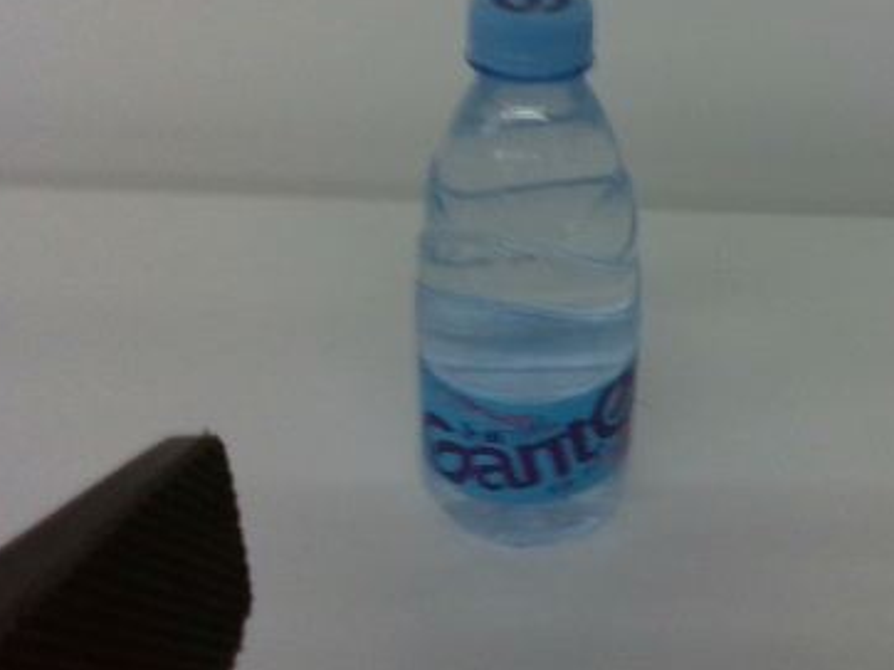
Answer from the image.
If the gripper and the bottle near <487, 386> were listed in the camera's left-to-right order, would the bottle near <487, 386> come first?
Yes
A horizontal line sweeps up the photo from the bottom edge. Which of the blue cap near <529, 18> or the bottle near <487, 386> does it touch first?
The bottle
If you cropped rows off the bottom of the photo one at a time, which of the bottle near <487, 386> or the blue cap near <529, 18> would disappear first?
The bottle
